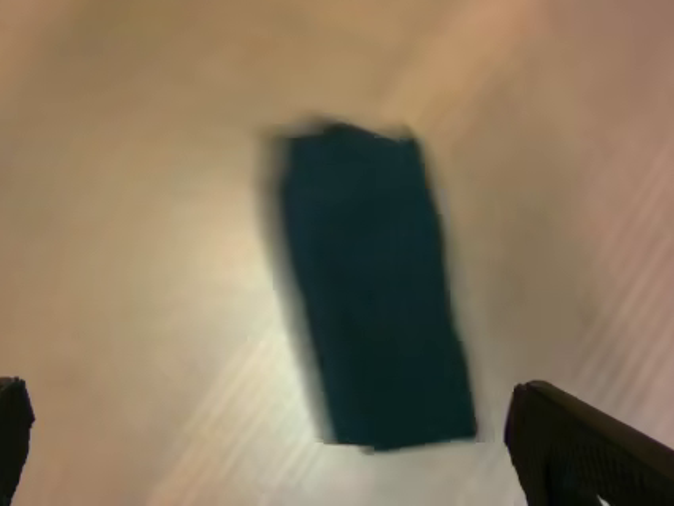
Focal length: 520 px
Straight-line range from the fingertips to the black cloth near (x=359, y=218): 10 inches.
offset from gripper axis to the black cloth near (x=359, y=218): Right: 2 inches, down: 3 inches.
